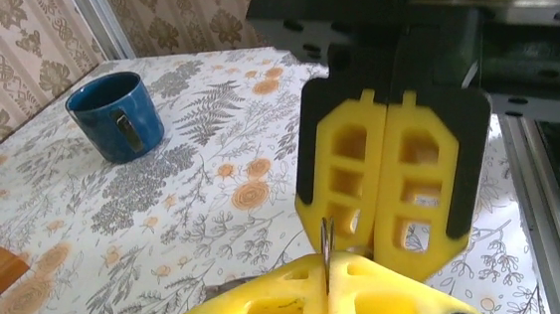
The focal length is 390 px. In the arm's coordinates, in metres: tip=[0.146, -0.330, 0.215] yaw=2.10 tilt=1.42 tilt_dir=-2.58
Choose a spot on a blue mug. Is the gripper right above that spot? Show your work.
Blue mug: at (113, 110)
Where the gripper would land: below the image
Error right in the image ≈ -0.263 m
Error up in the image ≈ 0.311 m
Image right, in the arm's axes = (cos(yaw), sin(yaw)) = (cos(2.10), sin(2.10)) = (-0.505, 0.863)
Image up, in the arm's axes = (-sin(yaw), cos(yaw)) = (-0.863, -0.505)
Move = error right * image right + error up * image up = -0.263 * (-0.505, 0.863) + 0.311 * (-0.863, -0.505) = (-0.136, -0.384) m
Target = tip + move = (0.146, -0.330) + (-0.136, -0.384) = (0.010, -0.714) m
Length of the move = sqrt((-0.136)^2 + (-0.384)^2) = 0.407 m
Lined up (within 0.02 m)? 0.407 >= 0.02, so no
